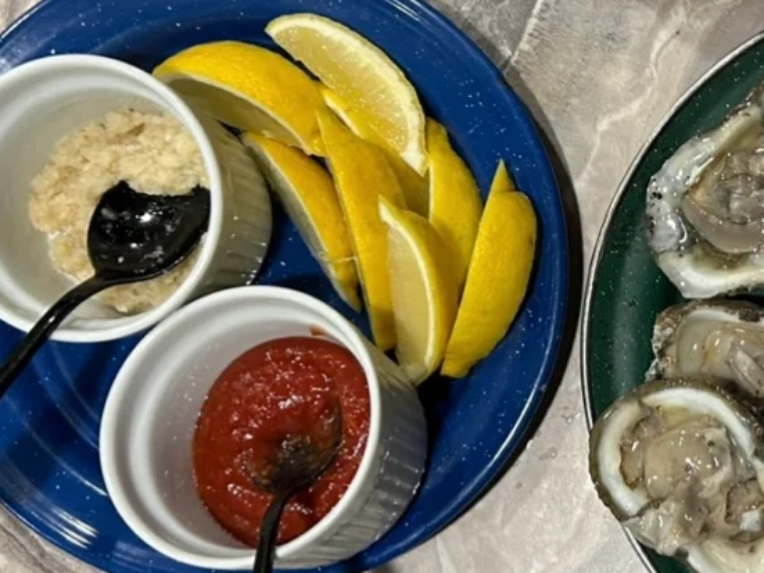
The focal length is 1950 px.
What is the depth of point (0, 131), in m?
0.647
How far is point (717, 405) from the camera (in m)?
0.645
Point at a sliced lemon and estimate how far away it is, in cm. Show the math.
Pixel: (365, 217)
Endpoints: (327, 111), (387, 350)
Span in pixels = √((387 - 327)² + (350 - 111)²) = 246 px
Real span ≈ 8.2 cm
Depth = focal length × real span / span in pixels = 1950 × 8.2 / 246 = 65.0 cm
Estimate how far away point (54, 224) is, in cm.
66.2
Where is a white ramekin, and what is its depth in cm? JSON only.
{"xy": [20, 156], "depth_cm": 65.7}
